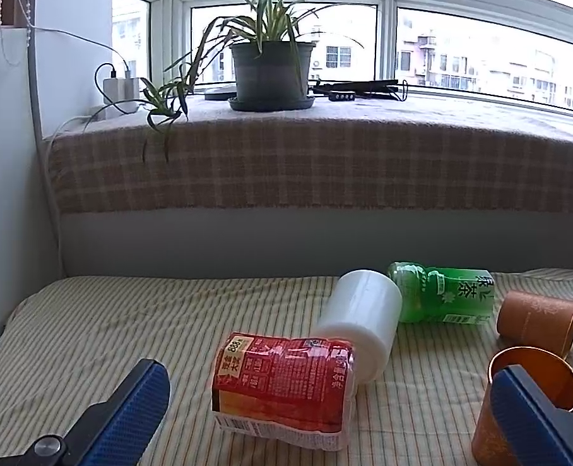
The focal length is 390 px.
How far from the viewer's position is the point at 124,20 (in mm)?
911

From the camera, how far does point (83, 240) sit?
60.6cm

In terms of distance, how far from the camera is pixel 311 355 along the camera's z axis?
25.2 centimetres

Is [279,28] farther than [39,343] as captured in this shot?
Yes

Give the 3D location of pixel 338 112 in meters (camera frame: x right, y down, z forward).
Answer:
(0.078, -0.188, 0.581)

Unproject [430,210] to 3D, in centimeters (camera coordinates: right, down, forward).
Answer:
(21.8, -3.6, 56.4)

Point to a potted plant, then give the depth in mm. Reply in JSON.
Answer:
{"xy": [267, 68], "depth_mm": 584}

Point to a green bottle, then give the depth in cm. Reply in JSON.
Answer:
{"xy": [442, 293], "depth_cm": 37.4}

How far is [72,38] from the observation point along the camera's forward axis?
0.58 m

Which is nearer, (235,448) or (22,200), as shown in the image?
(235,448)

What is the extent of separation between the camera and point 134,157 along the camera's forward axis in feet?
1.80

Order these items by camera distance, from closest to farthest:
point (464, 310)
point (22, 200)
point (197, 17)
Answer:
point (464, 310), point (22, 200), point (197, 17)

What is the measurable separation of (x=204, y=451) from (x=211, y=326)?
16.4 centimetres

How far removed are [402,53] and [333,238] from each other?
0.91 metres

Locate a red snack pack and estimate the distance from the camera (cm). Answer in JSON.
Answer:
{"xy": [284, 390], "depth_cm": 23.8}

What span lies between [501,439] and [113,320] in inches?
16.26

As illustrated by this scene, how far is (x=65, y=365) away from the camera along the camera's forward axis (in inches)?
13.66

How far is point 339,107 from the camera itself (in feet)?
2.09

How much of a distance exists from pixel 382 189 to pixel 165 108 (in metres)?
0.33

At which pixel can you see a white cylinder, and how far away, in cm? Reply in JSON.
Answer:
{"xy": [361, 319], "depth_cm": 30.9}

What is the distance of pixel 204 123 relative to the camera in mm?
532
